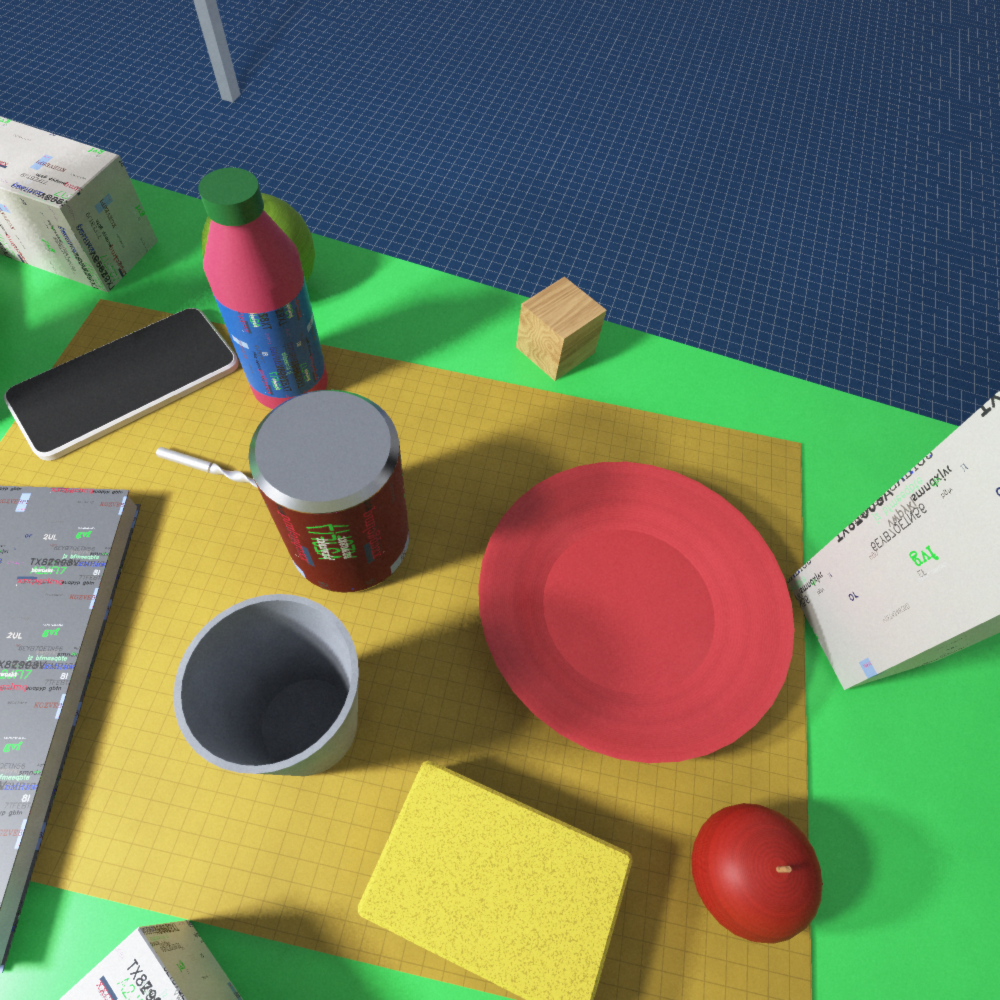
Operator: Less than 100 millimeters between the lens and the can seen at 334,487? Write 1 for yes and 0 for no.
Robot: 0
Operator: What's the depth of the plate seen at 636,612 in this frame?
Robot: 418 millimeters
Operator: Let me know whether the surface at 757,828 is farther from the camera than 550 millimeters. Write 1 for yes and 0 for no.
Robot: 0
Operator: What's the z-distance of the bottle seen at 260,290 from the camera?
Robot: 384 millimeters
